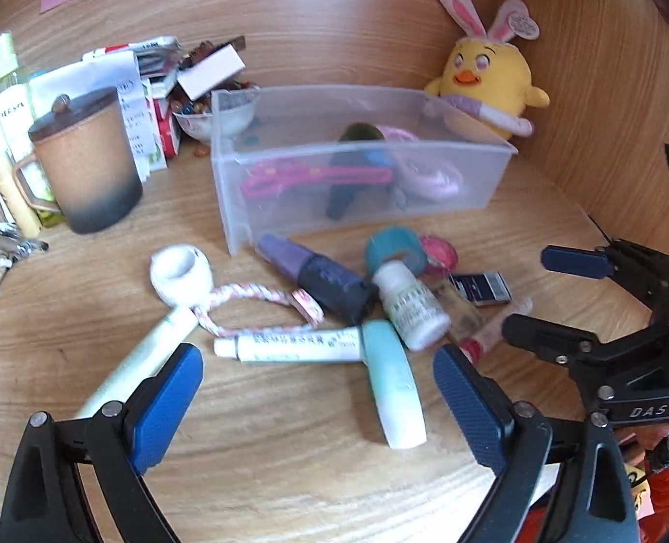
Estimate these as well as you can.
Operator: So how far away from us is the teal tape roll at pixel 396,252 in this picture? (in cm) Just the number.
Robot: 17.7
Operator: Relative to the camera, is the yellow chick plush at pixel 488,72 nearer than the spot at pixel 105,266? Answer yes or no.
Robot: No.
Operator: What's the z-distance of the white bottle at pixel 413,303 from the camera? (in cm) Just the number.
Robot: 15.8
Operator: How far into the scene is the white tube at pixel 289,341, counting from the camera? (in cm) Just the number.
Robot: 15.1
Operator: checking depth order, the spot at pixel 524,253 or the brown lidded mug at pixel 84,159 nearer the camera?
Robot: brown lidded mug at pixel 84,159
